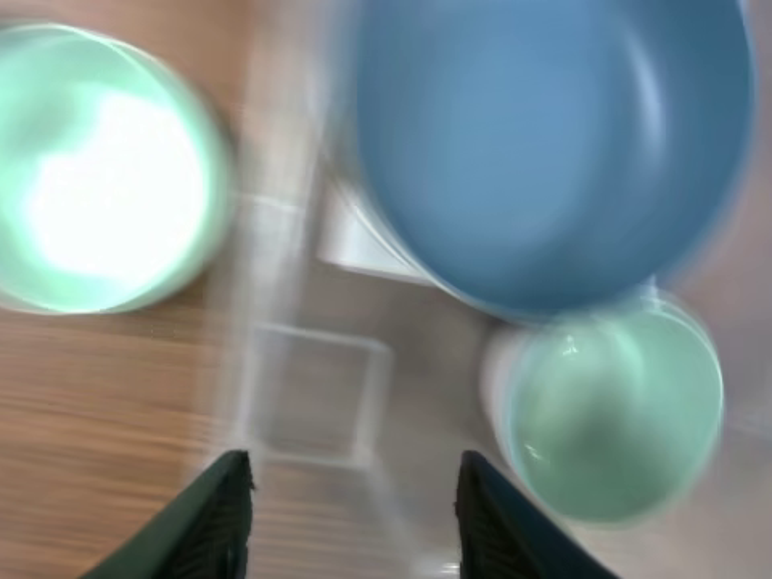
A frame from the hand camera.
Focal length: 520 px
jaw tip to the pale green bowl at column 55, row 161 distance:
24.6 centimeters
